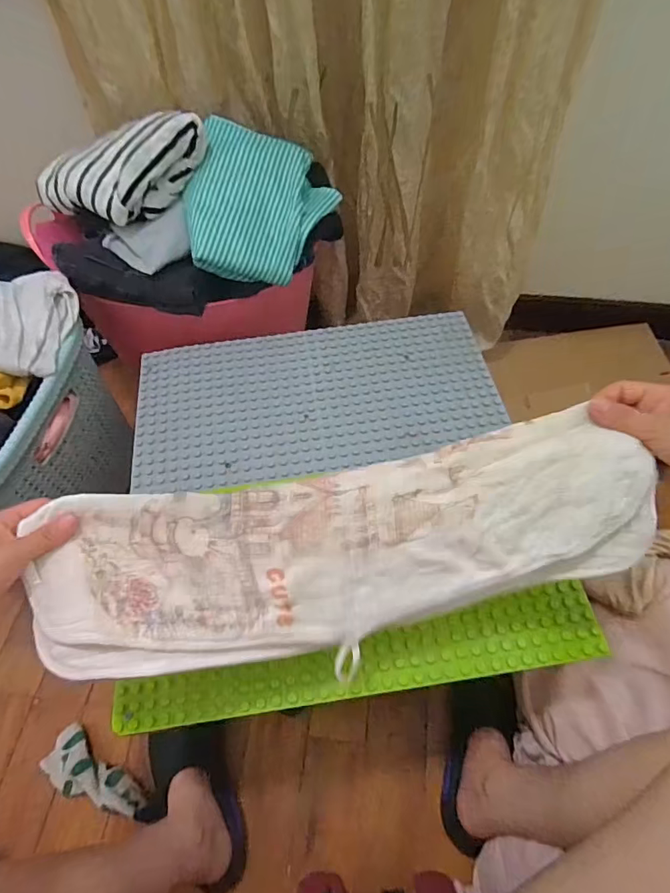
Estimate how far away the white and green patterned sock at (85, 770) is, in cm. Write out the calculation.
Edge pixels: (55, 739), (137, 818)
Actual span ≈ 16.8 cm
Span in pixels = √((137 − 55)² + (818 − 739)²) = 114 px
Focal length ≈ 470 px
Depth = focal length × actual span / span in pixels = 470 × 16.8 / 114 = 69.3 cm
